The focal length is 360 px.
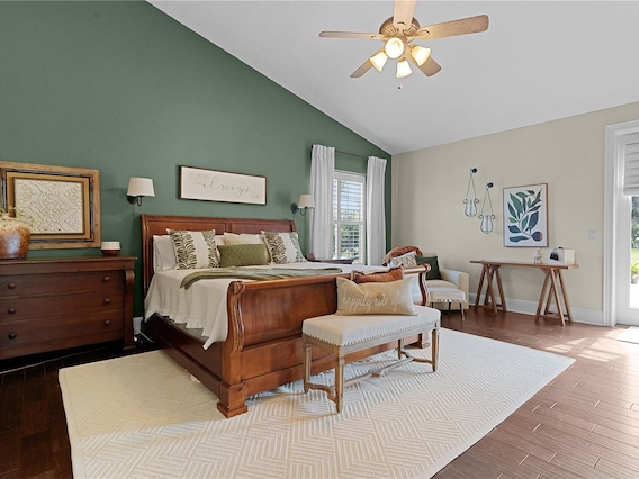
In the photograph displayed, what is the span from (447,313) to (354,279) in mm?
2915

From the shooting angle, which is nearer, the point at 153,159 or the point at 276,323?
the point at 276,323

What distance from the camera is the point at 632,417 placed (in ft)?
7.61

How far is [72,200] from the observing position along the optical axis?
151 inches

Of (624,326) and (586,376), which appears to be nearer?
(586,376)

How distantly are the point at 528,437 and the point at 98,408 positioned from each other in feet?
9.13

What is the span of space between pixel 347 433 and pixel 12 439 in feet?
6.45

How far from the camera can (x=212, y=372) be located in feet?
8.61

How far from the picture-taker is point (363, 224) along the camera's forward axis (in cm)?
654

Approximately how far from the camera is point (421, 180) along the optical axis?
21.8 feet

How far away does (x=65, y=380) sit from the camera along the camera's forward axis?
2.96m

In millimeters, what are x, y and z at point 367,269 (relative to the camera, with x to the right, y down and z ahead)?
(489, 303, 3614)

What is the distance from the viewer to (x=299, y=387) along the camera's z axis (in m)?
2.83

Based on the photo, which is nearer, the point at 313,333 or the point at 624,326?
the point at 313,333

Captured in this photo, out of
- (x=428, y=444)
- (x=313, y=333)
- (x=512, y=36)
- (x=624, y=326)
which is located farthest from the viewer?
(x=624, y=326)

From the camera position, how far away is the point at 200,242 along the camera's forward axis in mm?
4011

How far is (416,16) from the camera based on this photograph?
367 cm

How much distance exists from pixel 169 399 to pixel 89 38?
3.84 m

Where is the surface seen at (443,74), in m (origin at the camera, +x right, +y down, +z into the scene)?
(1.59, -2.10, 4.50)

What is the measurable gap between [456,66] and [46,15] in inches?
177

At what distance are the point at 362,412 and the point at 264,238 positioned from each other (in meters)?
2.79

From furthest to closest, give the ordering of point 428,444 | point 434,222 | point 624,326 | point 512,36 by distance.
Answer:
point 434,222 > point 624,326 > point 512,36 > point 428,444

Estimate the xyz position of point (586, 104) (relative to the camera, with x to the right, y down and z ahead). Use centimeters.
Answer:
(342, -174, 449)
